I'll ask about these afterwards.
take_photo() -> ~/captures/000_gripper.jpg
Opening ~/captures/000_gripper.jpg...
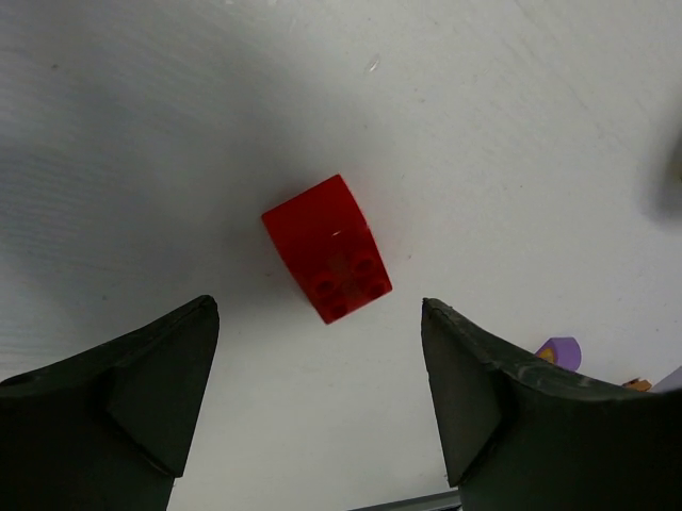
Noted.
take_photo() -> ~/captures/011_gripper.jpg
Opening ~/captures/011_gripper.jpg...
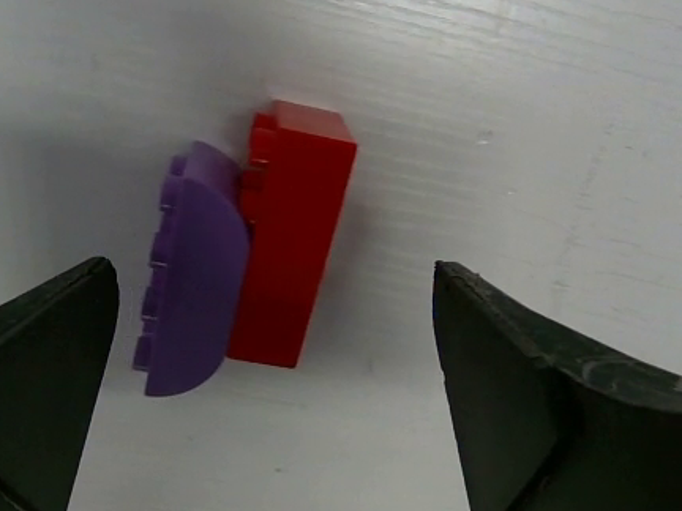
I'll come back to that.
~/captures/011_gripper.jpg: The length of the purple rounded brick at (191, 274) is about 0.067 m.
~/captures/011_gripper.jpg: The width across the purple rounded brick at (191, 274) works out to 0.023 m.
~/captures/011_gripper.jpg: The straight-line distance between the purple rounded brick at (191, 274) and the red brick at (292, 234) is 0.027 m.
